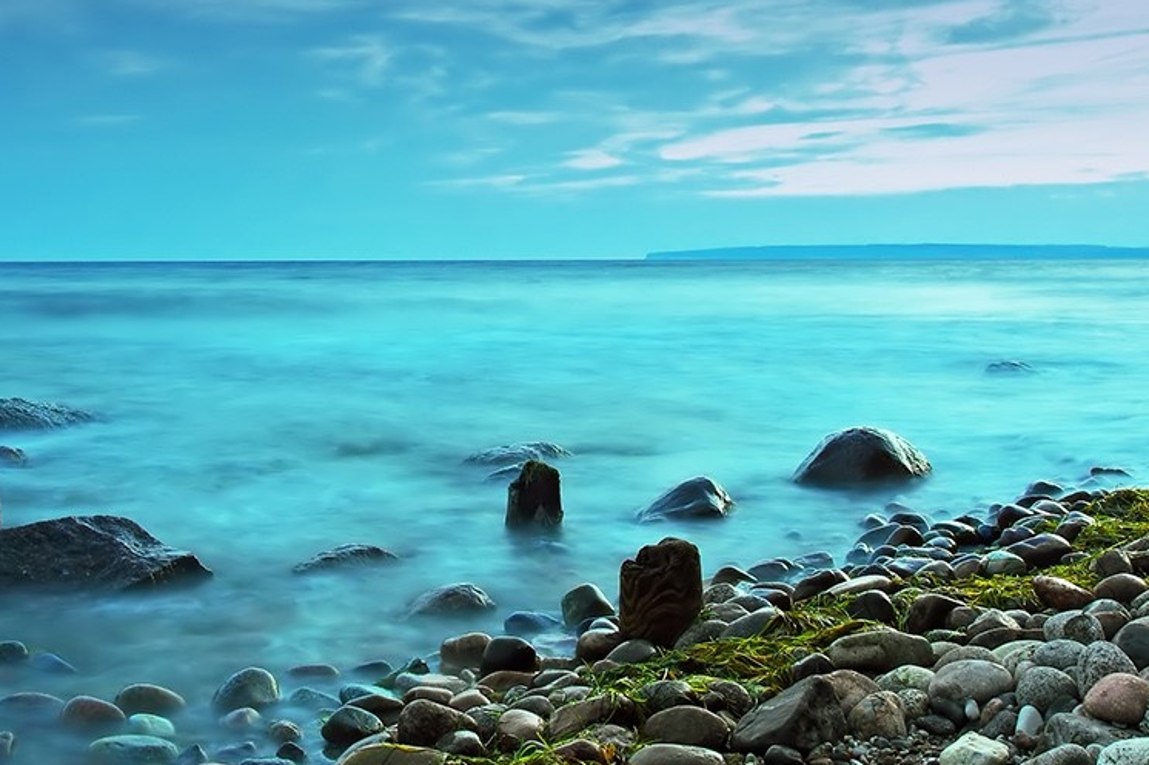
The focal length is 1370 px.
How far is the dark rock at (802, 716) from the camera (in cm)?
329.5
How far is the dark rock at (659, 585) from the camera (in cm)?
443.0
